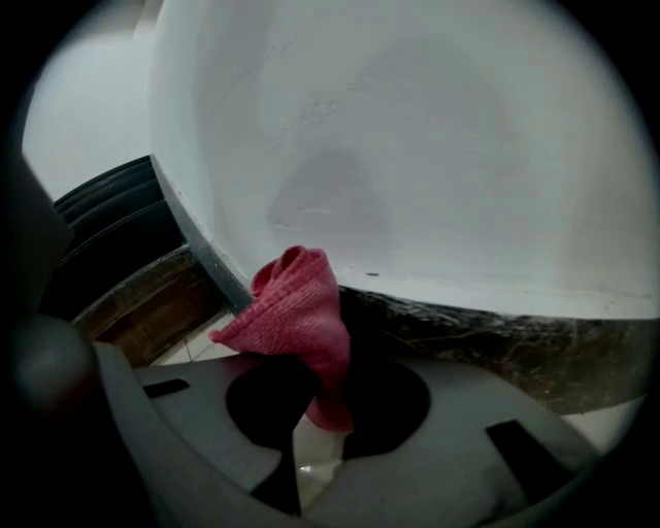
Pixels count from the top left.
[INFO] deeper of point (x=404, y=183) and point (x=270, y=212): point (x=270, y=212)
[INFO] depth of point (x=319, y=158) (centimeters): 8
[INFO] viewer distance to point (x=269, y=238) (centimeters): 14
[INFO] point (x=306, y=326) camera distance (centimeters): 8
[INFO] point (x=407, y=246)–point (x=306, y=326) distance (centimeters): 7
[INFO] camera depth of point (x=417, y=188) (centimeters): 6
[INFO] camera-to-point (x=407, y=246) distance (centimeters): 7
